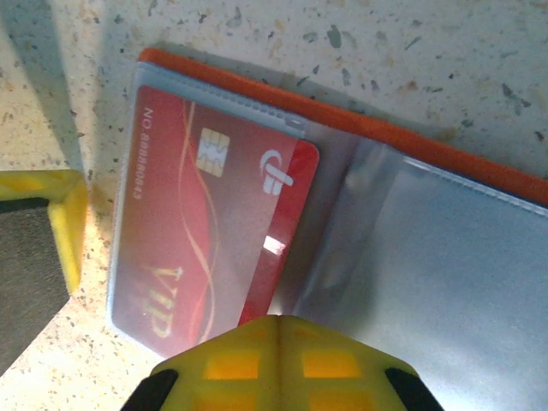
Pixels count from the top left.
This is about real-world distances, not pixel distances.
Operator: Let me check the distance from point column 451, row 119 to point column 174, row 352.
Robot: About 109 mm.
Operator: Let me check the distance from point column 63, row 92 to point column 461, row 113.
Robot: About 125 mm.
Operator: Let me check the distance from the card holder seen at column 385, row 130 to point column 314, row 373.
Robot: About 57 mm.
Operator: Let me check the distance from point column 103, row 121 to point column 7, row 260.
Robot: About 54 mm.
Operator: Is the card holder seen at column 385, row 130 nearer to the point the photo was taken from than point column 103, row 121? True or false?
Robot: True.
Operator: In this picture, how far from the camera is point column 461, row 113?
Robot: About 72 mm.
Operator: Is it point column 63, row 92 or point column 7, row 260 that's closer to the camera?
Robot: Point column 7, row 260.
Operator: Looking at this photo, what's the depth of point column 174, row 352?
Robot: About 114 mm.
